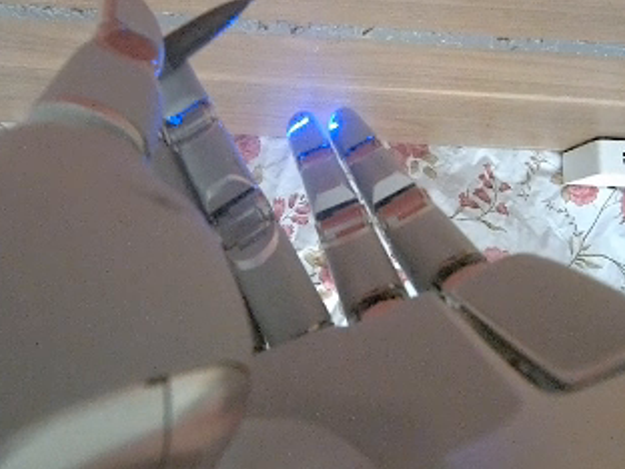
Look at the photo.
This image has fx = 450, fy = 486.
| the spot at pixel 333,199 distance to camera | 0.14 m |
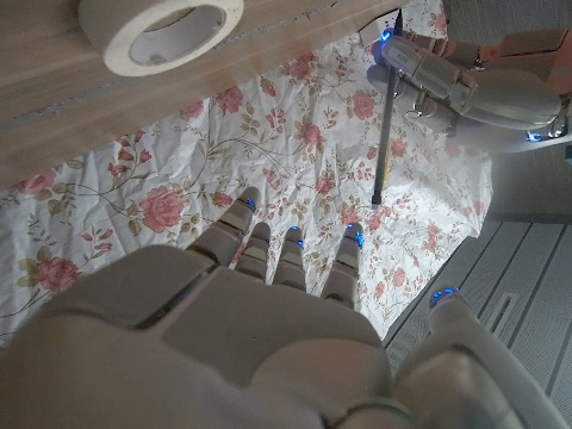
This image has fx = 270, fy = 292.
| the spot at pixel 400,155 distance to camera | 0.82 m |
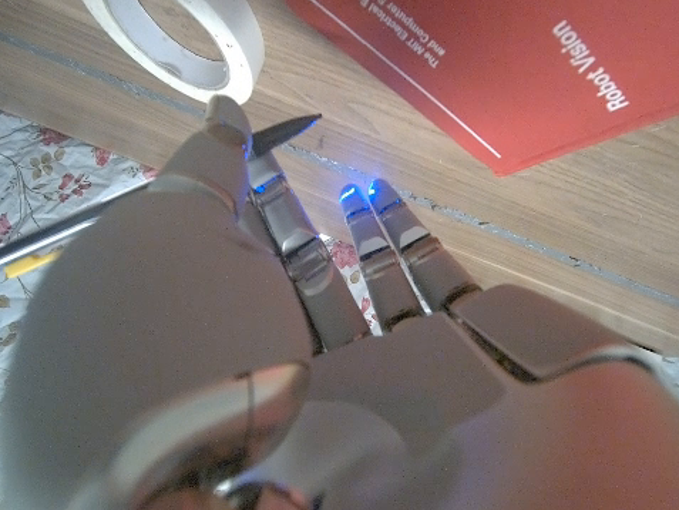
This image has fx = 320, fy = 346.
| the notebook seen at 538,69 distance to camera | 0.13 m |
